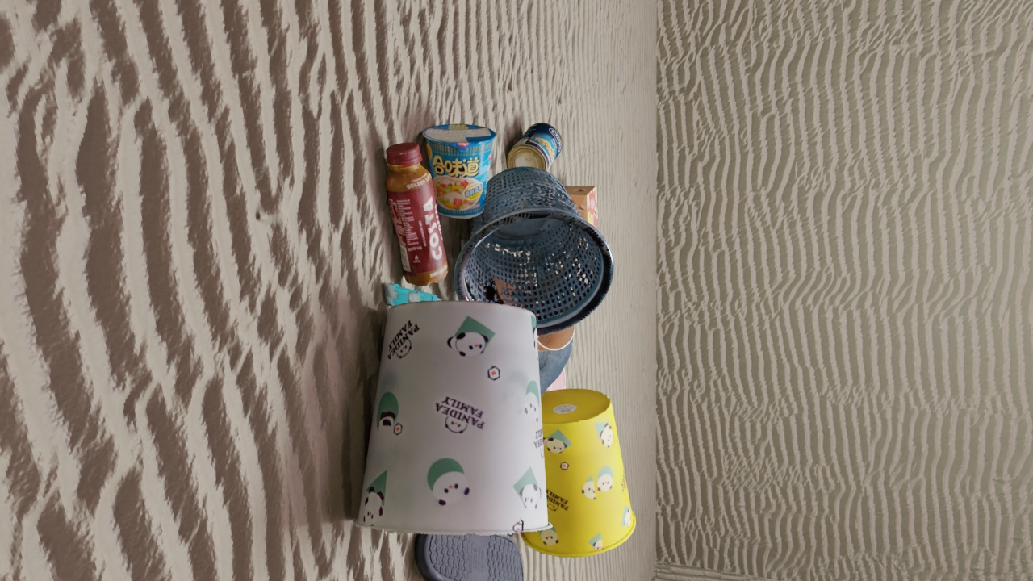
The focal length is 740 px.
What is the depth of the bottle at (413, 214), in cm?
91.5
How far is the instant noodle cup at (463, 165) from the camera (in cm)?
100.6
